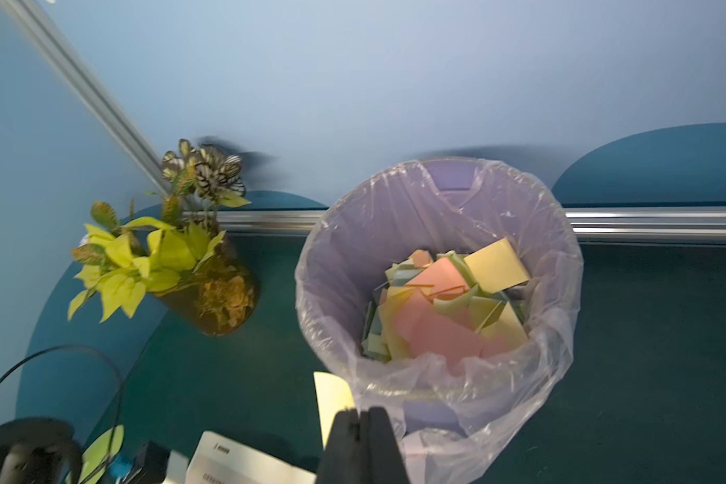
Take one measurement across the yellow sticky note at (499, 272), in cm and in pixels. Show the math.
Actual size ≈ 5.2 cm
Edge pixels: (484, 247), (508, 287)
Size in pixels = √((508 - 484)² + (287 - 247)²) = 47 px
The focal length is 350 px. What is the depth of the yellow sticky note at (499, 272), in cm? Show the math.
Depth = focal length · actual size / size in pixels = 350 · 5.2 / 47 = 38.7 cm
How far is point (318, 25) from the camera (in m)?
0.459
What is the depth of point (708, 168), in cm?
45.1
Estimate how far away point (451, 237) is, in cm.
44.3
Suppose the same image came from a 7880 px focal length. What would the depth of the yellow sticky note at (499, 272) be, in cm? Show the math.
Depth = focal length · actual size / size in pixels = 7880 · 5.2 / 47 = 871.8 cm
